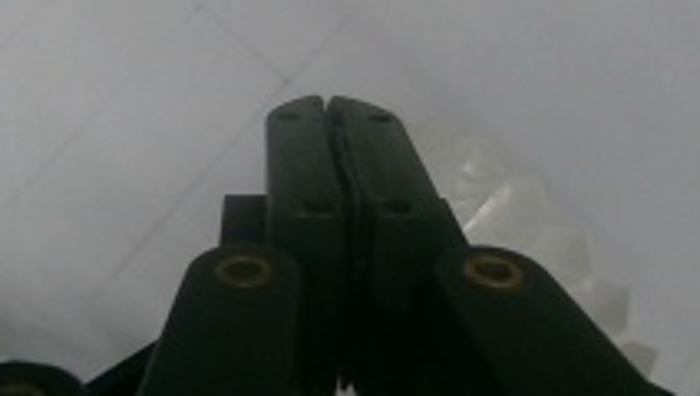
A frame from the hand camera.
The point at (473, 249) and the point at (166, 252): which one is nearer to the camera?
The point at (473, 249)
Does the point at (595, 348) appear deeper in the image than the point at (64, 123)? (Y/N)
N
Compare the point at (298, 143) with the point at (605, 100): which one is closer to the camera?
The point at (298, 143)
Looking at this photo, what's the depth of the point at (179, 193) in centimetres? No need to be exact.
Approx. 18 cm
